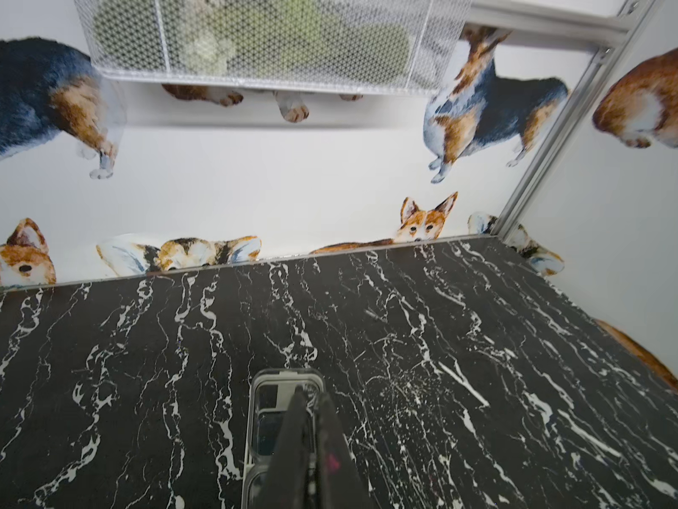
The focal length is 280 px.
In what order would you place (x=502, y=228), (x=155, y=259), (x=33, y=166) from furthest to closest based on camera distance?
(x=502, y=228), (x=155, y=259), (x=33, y=166)

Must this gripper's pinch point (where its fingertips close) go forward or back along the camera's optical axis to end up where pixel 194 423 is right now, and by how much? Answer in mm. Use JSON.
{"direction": "forward", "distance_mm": 245}

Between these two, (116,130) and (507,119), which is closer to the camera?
(116,130)

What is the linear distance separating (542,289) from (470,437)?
39.5 centimetres

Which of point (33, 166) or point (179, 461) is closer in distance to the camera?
point (179, 461)

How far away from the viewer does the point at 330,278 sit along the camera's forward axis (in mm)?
566

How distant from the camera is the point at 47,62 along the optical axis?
0.315 m

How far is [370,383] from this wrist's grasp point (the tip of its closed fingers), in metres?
0.356

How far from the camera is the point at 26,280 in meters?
0.443

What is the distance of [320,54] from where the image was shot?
0.305m

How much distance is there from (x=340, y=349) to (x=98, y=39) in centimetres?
44.5

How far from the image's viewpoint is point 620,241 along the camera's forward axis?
1.998 ft

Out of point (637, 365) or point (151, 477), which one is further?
point (637, 365)

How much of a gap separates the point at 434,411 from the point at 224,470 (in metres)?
0.279

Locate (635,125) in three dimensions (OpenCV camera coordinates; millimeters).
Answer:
(536, -220, 569)

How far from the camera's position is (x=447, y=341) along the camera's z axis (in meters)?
0.506

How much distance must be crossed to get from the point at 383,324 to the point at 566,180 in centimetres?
52.8

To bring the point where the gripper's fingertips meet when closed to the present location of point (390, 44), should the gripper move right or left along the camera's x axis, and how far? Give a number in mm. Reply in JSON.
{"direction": "right", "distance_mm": 68}

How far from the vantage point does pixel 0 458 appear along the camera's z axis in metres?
0.278

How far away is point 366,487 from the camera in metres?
0.331

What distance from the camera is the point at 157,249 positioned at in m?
0.506

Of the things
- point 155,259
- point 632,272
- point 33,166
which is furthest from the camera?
point 632,272

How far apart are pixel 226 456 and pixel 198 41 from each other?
1.365 feet

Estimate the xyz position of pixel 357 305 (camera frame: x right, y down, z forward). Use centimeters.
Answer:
(3.1, 8.7, 52.8)

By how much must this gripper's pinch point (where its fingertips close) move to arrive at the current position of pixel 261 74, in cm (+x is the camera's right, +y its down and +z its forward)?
(-7.4, -22.6, 19.4)

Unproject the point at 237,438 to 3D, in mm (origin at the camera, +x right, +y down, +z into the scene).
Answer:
(-126, 210, 340)

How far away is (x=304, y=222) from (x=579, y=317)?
572 mm
